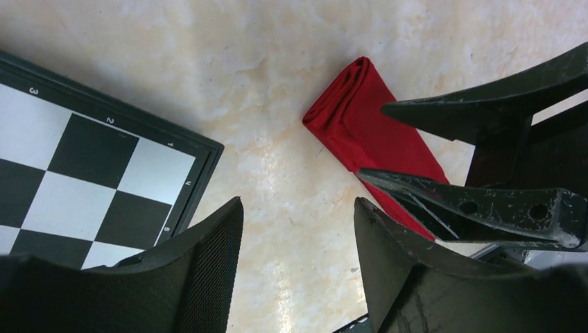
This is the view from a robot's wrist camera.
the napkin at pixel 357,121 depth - 10.6 in.
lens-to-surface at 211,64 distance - 8.2 in.
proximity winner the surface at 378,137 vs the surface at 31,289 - The surface at 31,289.
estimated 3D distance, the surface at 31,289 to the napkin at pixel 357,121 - 10.0 in.
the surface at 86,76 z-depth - 7.0 in.
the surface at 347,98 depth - 10.1 in.
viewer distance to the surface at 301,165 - 10.6 in.
